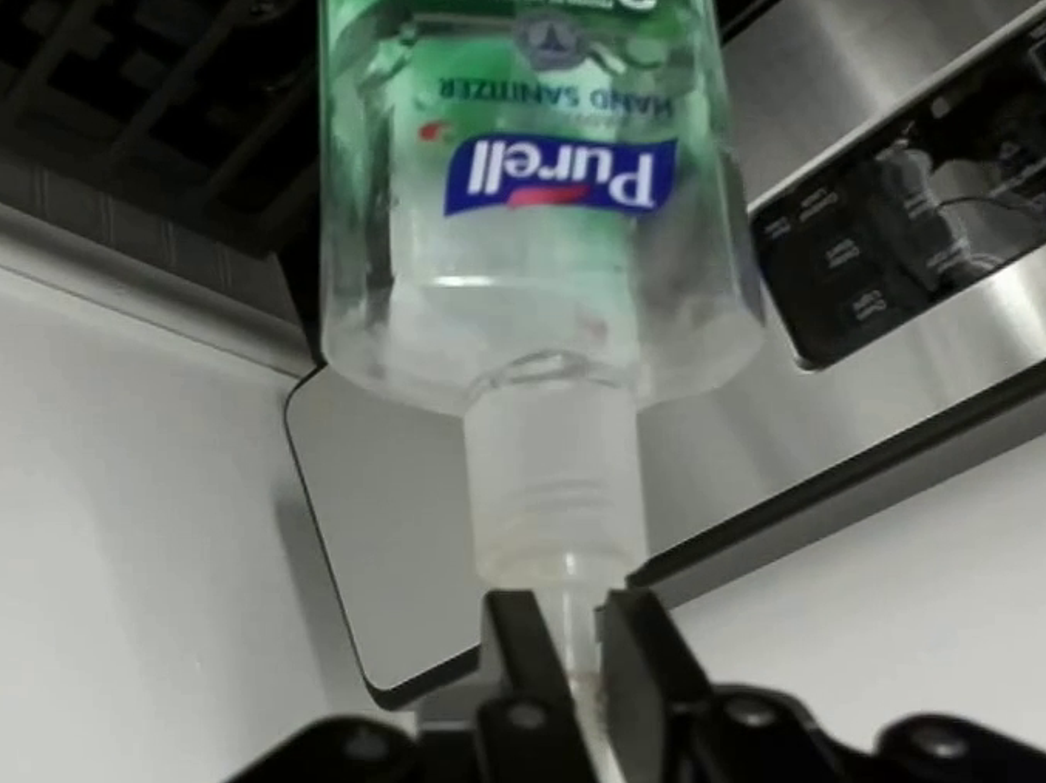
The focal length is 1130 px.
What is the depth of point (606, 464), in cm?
17.2
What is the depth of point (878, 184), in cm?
38.5
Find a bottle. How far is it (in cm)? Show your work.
Position in the image: (539, 264)
Opposite edges: (323, 327), (762, 327)
Span in the image = 762 − 323 = 439 px
Real span ≈ 6.6 cm
Distance = focal length × real span / span in the image = 1130 × 6.6 / 439 = 17.0 cm
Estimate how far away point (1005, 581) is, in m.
0.453
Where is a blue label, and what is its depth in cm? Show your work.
Position in the image: (519, 172)
Opposite edges: (448, 174), (674, 172)
Span in the image = √((674 − 448)² + (174 − 172)²) = 226 px
Real span ≈ 3.3 cm
Distance = focal length × real span / span in the image = 1130 × 3.3 / 226 = 16.5 cm
